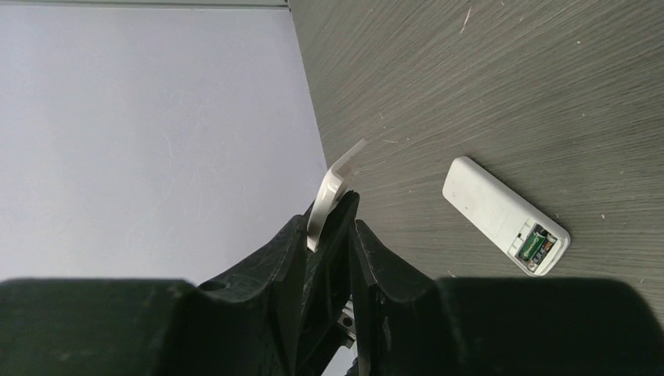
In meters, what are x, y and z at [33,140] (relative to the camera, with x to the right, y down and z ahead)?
(-0.540, -0.087, 0.601)

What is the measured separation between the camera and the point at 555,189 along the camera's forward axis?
28.4 cm

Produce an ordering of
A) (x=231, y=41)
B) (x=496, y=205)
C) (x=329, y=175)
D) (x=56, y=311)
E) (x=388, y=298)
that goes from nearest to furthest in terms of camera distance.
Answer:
(x=56, y=311) → (x=388, y=298) → (x=329, y=175) → (x=496, y=205) → (x=231, y=41)

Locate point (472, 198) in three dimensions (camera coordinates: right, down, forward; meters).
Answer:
(0.142, 0.010, 0.347)

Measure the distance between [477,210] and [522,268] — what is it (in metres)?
0.07

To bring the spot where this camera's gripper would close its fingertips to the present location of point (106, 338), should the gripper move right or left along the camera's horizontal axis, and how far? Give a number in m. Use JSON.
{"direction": "left", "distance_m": 0.018}

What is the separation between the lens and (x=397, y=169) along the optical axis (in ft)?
1.60

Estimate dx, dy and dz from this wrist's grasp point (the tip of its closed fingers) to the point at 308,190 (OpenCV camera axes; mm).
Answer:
(-54, -13, 630)

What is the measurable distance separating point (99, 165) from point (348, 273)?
24.71 inches

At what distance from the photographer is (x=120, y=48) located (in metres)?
0.67

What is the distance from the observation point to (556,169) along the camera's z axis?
28.0 cm

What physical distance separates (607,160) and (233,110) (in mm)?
665

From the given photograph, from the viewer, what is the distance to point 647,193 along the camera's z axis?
227 mm

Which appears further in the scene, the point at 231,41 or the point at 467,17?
the point at 231,41

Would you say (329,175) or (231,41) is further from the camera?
(231,41)

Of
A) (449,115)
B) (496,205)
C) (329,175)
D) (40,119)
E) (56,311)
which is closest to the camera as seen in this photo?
(56,311)

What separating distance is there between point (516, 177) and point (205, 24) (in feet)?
2.34

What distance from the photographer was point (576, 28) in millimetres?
245

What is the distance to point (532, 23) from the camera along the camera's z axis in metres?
0.27

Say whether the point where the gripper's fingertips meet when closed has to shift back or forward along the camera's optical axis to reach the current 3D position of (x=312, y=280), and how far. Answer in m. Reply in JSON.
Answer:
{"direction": "forward", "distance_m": 0.021}

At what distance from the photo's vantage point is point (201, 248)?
0.68 meters

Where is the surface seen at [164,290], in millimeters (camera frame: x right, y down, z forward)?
(-17, 10, 34)

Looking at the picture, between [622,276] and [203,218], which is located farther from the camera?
[203,218]

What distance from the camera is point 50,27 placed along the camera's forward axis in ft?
2.07

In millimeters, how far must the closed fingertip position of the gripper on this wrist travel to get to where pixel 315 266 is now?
28

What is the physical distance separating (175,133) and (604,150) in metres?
0.69

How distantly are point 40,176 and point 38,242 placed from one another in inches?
4.59
